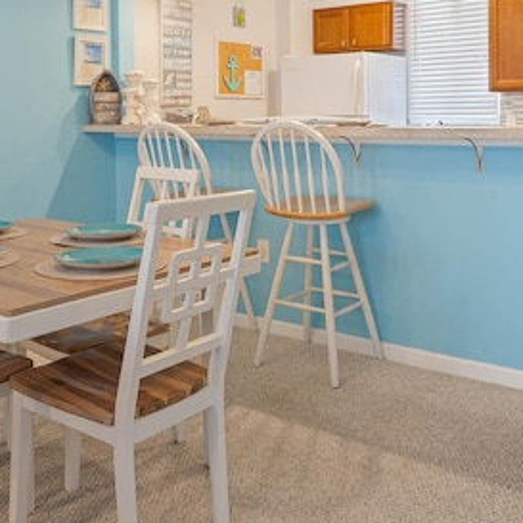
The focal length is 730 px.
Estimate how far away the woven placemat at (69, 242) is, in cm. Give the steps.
Edge pixels: (48, 240), (143, 240)
Physical size ~ 29.4 cm
Size in pixels = 143 - 48 = 95 px
Depth = focal length * physical size / size in pixels = 730 * 29.4 / 95 = 225.9 cm
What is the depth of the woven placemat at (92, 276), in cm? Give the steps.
Edge pixels: (33, 268), (137, 276)
Physical size ~ 26.2 cm
Size in pixels = sqrt((137 - 33)**2 + (276 - 268)**2) = 104 px
Depth = focal length * physical size / size in pixels = 730 * 26.2 / 104 = 183.9 cm
